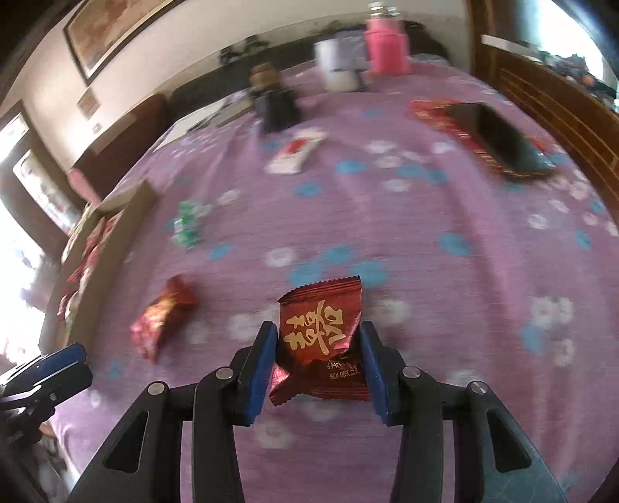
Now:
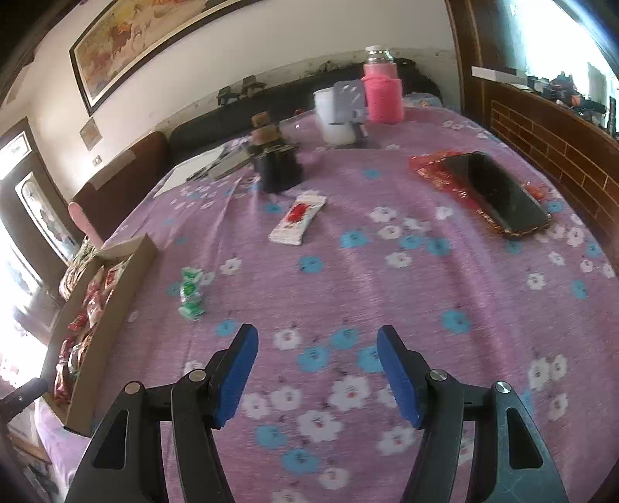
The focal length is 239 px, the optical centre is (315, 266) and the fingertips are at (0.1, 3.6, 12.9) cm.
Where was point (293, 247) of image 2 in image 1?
[290, 176]
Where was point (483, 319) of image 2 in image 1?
[482, 246]
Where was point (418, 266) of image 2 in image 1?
[415, 192]
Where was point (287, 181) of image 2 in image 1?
[287, 121]
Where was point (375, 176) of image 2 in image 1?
[376, 115]
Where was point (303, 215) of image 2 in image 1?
[301, 147]
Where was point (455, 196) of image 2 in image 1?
[456, 136]
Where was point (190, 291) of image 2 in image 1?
[186, 222]
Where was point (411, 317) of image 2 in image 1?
[406, 236]
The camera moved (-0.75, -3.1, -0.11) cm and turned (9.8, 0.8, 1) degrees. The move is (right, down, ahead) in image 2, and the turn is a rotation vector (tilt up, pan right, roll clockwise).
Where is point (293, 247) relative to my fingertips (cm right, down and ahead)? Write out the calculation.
In image 1: (290, 176)
Lens distortion: too large to triangulate
Estimated depth ≈ 23.7 cm
Right of the camera = (x − centre x) × depth ÷ focal length = (293 − 315) × 23.7 ÷ 239 = -2.2 cm
Down from the camera = (y − centre y) × depth ÷ focal length = (247 − 266) × 23.7 ÷ 239 = -1.9 cm
From the fingertips = (right, down, depth) − fingertips = (-2.2, -1.9, 23.7) − (0.1, 3.6, 12.9) = (-2.3, -5.5, 10.8) cm
Between the fingers? no
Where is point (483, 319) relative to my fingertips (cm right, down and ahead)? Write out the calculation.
In image 1: (482, 246)
Lens distortion: too large to triangulate
Estimated depth ≈ 13.9 cm
Right of the camera ≈ 12.2 cm
Down from the camera ≈ 3.8 cm
From the fingertips = (right, down, depth) − fingertips = (12.2, 3.8, 13.9) − (0.1, 3.6, 12.9) = (12.1, 0.2, 1.0) cm
Between the fingers? no
